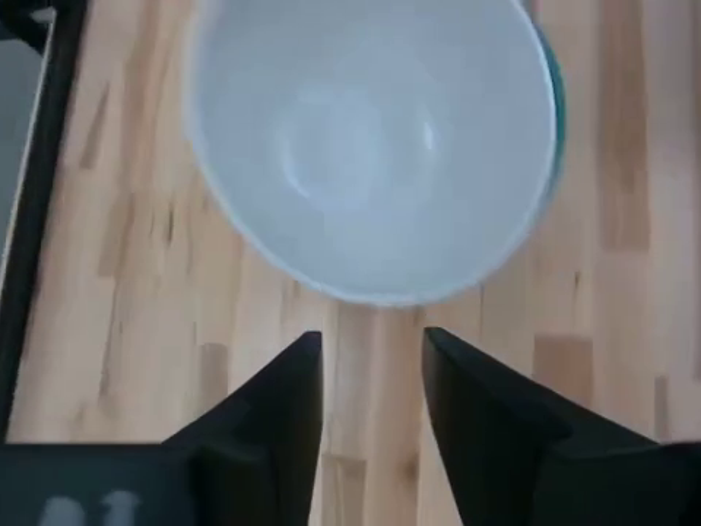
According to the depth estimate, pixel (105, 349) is 45.0 cm from the camera.
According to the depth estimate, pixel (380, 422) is 40.3 cm from the camera.
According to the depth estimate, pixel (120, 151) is 49.0 cm from the camera.
